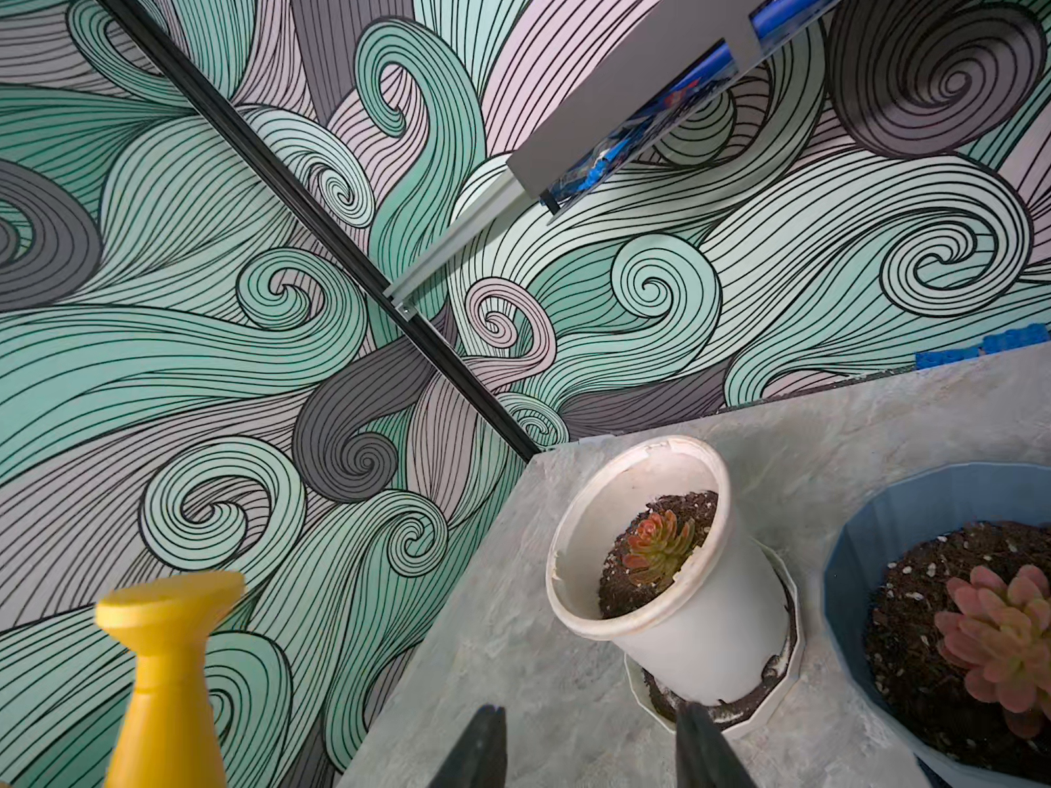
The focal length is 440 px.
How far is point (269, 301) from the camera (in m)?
0.67
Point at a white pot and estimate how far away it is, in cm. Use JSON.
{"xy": [705, 635], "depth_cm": 30.0}
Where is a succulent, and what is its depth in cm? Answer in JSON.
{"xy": [1038, 660], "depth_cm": 18.9}
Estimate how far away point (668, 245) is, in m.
0.53
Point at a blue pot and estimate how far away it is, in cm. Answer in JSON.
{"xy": [923, 507], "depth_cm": 27.0}
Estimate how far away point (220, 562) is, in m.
0.57
